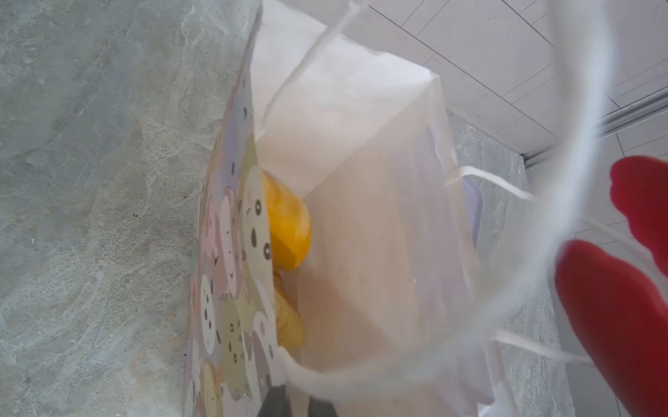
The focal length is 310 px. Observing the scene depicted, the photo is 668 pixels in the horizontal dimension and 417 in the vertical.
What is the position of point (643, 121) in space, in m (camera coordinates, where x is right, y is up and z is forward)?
(0.713, 0.187, 0.813)

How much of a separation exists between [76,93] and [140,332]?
0.836 feet

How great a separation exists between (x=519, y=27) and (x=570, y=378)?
2.369 feet

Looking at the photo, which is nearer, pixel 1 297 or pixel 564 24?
pixel 1 297

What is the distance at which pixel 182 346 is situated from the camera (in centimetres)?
30.1

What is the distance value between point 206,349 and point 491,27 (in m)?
0.723

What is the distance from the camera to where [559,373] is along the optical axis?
680mm

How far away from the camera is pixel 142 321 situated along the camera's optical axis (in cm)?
28.6

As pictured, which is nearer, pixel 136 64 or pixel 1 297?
pixel 1 297

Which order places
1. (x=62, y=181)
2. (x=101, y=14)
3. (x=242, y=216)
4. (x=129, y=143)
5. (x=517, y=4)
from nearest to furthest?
(x=242, y=216)
(x=62, y=181)
(x=129, y=143)
(x=101, y=14)
(x=517, y=4)

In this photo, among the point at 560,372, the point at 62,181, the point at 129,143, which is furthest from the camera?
the point at 560,372

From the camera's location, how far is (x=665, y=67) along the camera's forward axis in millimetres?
708

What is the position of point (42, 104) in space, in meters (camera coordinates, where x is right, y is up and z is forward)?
(-0.306, 0.103, 0.293)

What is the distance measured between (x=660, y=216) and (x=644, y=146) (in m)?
0.924

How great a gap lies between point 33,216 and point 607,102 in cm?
106.5

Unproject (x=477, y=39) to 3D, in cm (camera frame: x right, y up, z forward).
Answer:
(28.0, 31.5, 66.4)

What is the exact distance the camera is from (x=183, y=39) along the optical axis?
414mm

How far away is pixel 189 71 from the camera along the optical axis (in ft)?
1.320

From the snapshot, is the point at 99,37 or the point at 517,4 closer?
the point at 99,37

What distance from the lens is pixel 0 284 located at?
234 millimetres

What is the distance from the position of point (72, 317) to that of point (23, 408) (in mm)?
71

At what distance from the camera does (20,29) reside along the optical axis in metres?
0.302

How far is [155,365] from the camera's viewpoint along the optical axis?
0.282 m
